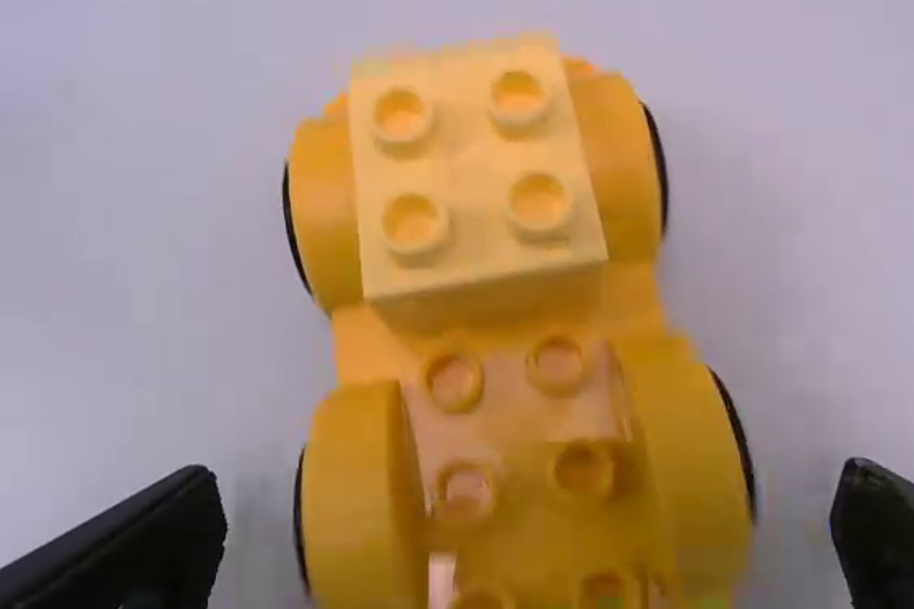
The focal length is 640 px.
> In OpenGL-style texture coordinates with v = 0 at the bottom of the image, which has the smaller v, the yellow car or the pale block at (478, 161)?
the yellow car
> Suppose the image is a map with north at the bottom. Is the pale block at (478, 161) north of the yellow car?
no
